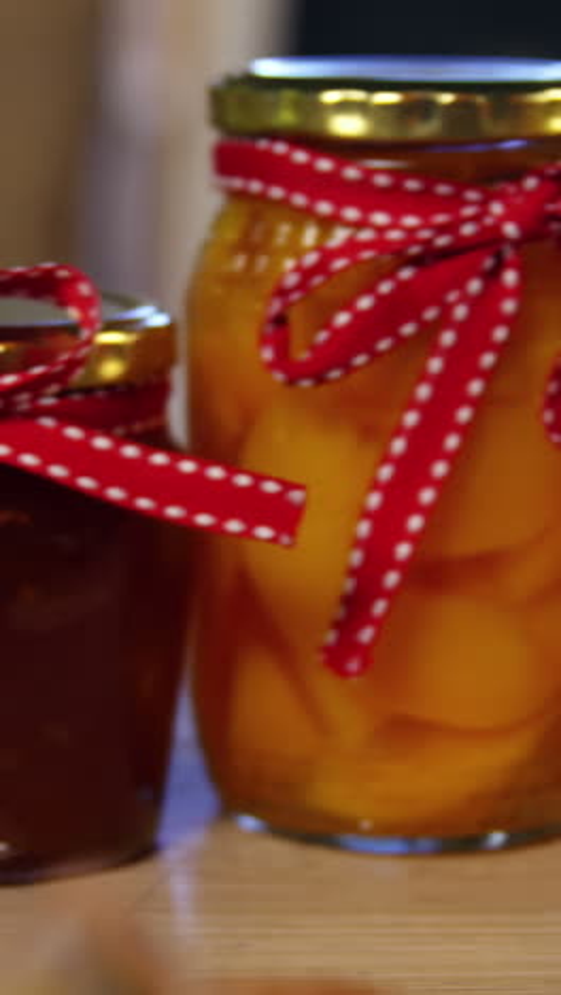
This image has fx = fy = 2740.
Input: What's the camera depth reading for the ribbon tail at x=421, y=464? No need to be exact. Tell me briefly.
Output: 45 centimetres, roughly.
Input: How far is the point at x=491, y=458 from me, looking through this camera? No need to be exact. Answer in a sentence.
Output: Its depth is about 46 centimetres.
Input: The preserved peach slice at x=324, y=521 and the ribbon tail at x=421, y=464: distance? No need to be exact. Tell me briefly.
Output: About 2 centimetres, straight-line.
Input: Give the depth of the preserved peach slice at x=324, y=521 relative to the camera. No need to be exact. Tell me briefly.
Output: 46 centimetres or so.
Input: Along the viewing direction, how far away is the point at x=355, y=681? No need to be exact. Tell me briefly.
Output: 46 centimetres, roughly.
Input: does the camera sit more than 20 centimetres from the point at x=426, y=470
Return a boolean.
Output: true
